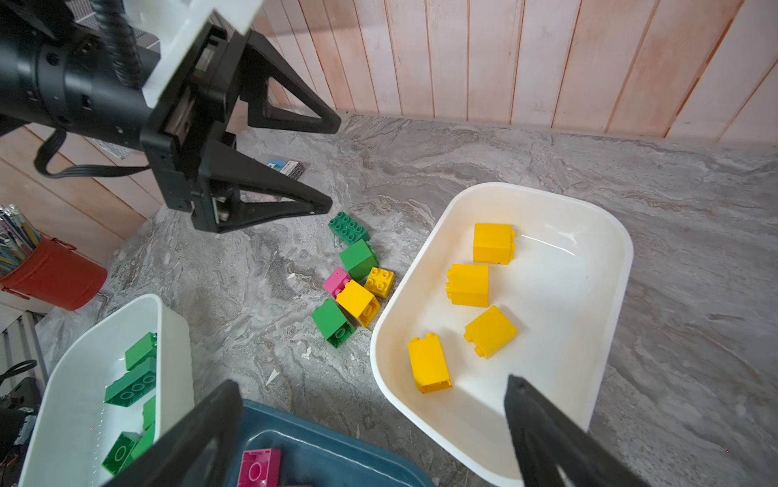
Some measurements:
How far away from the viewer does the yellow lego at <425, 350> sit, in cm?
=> 26.5 cm
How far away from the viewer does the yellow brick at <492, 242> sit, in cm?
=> 30.8 cm
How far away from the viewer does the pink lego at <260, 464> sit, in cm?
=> 26.6 cm
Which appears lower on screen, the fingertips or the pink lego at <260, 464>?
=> the pink lego at <260, 464>
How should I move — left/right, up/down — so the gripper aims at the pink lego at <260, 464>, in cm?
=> left by 10.5 cm, down by 21.8 cm
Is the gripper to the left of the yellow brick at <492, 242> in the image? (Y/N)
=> Y
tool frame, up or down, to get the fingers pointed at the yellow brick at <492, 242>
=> down
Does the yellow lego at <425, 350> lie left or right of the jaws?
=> right
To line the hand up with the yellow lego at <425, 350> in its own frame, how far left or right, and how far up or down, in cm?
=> right by 5.6 cm, down by 12.3 cm
